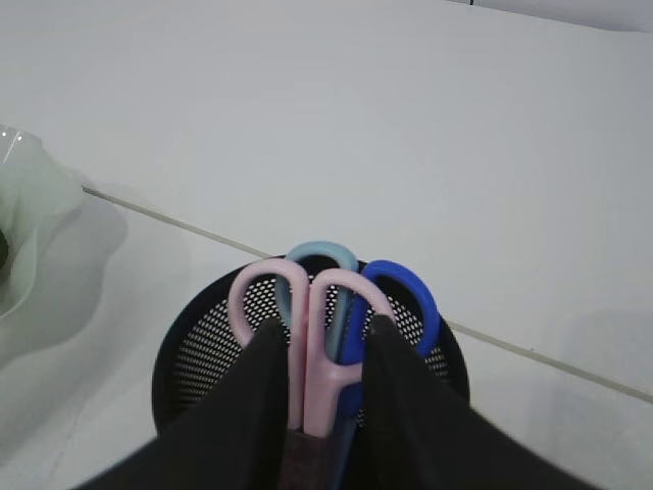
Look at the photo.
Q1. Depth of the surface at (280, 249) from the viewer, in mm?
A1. 316 mm

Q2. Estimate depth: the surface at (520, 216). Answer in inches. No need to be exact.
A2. 14 in

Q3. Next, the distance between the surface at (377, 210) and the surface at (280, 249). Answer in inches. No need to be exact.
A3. 3 in

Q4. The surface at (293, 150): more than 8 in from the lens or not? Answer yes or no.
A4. yes

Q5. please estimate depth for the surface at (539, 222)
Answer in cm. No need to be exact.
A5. 35 cm

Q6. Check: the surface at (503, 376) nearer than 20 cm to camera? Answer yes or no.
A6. no

